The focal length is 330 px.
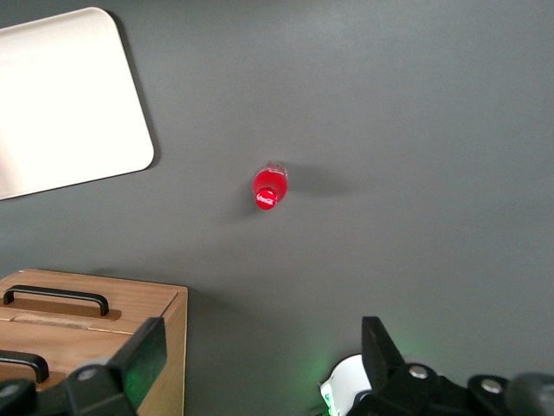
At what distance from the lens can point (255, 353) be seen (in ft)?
2.282

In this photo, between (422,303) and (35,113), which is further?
(422,303)

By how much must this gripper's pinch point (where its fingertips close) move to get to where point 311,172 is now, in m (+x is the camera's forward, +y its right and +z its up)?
(0.441, 0.064, 0.117)

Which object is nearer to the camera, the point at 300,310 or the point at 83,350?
the point at 83,350

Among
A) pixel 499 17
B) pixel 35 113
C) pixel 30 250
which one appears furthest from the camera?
pixel 30 250

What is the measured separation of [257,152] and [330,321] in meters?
0.367

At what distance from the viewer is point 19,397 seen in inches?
3.59

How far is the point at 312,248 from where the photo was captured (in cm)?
63.4

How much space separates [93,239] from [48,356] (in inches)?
9.48

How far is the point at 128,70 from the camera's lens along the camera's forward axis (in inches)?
21.82

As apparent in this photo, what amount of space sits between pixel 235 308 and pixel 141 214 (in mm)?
258

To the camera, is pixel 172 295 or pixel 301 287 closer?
pixel 172 295

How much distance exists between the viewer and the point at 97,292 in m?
0.592

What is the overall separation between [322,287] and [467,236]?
0.951ft

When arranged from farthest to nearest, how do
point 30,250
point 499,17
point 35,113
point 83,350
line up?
point 30,250 → point 35,113 → point 499,17 → point 83,350

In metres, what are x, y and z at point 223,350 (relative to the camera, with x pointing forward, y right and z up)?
(0.694, -0.119, -0.297)

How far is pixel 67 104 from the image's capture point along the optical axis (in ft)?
1.866

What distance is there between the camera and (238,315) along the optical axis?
67.3 cm

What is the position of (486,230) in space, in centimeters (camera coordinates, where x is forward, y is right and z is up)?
(62.2, 38.7, -4.2)

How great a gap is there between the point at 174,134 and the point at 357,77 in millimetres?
328

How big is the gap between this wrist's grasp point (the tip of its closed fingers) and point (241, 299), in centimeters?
52.9

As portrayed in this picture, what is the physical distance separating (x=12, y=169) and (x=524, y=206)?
0.937m

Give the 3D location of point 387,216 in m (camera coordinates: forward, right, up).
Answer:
(0.616, 0.197, -0.014)

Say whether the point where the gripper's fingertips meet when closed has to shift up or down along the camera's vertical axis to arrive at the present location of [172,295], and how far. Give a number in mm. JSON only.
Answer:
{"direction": "down", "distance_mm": 105}

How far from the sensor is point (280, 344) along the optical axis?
2.261 feet

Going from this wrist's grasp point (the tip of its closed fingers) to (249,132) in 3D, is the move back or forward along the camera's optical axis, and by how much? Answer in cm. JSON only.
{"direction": "forward", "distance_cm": 42.5}

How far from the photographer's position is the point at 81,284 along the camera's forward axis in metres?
0.614
